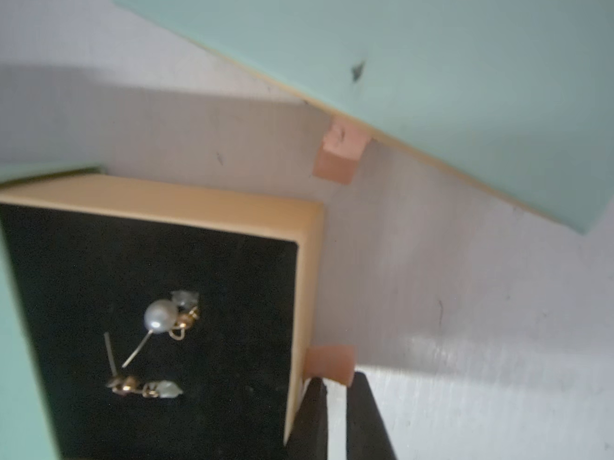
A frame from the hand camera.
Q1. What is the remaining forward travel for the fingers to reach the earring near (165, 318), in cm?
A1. Still 1.0 cm.

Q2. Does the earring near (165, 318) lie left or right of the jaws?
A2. Left!

